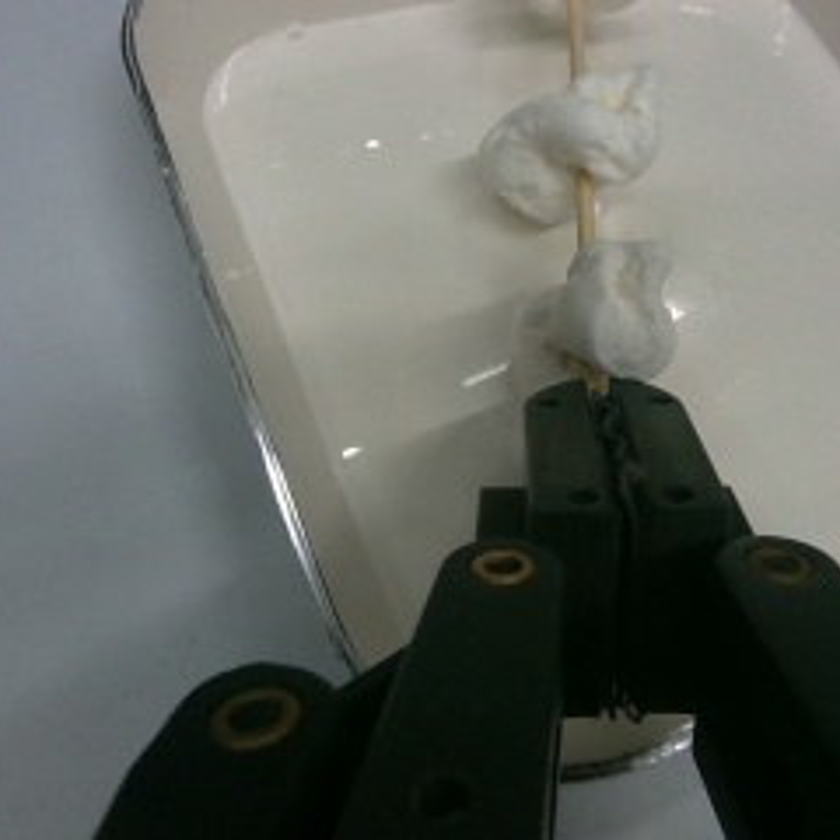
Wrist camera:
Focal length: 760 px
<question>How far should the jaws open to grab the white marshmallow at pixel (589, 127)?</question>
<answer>1.4 cm</answer>
